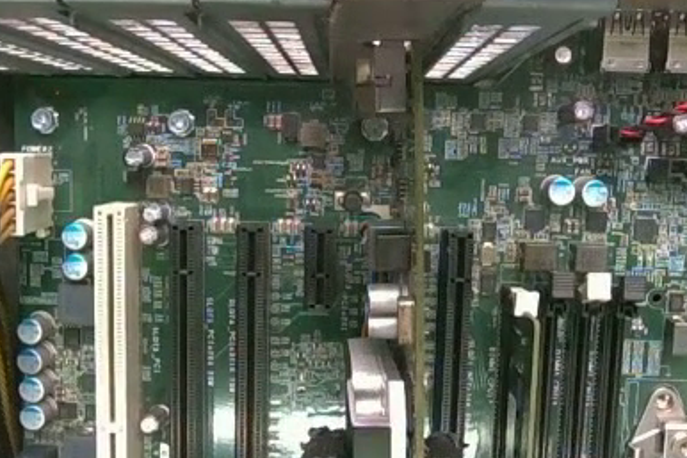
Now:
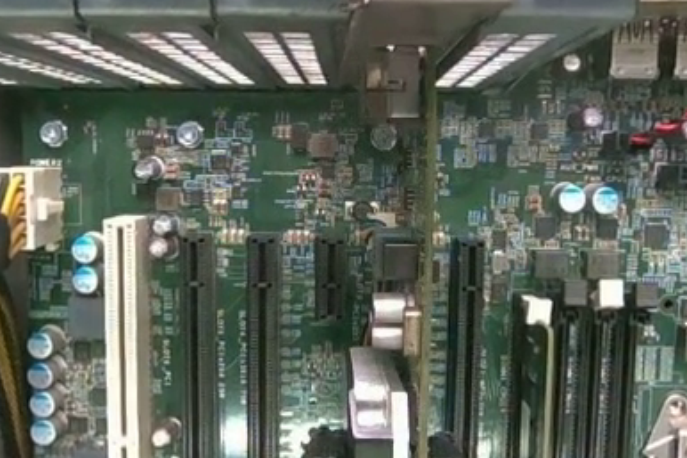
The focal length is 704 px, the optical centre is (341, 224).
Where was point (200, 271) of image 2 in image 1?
[190, 259]
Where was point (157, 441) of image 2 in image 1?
[146, 427]
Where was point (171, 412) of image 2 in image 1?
[160, 399]
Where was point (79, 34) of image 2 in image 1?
[63, 20]
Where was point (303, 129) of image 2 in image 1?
[294, 118]
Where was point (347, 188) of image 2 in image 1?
[338, 178]
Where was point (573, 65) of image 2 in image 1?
[565, 57]
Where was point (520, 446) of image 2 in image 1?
[506, 437]
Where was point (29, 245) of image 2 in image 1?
[18, 230]
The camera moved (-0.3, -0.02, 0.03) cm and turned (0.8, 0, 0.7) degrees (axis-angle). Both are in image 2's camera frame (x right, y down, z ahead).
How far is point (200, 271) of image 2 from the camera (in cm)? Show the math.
Same point in image 1: (190, 259)
Lens distortion: small
Without the rotation = (190, 259) rotated by (-0.8, 0, -0.7) degrees = (190, 271)
Shift in x = 190 − 200 = -10 px
Pixels from centre = 190 − 341 = -151 px
Depth = (focal length × move right − pixels from centre × move ahead) / shift = (704 × (-0.3) − (-151) × 0.03) / (-10) = (-211.2 − (-4.53)) / (-10) = -206.67 / (-10) = 20.7 cm
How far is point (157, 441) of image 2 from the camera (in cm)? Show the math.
Same point in image 1: (146, 427)
Lens distortion: small
Without the rotation = (146, 427) rotated by (-0.8, 0, -0.7) degrees = (148, 440)
Shift in x = 148 − 157 = -9 px, too small to triangulate
Depth ≈ 21.5 cm
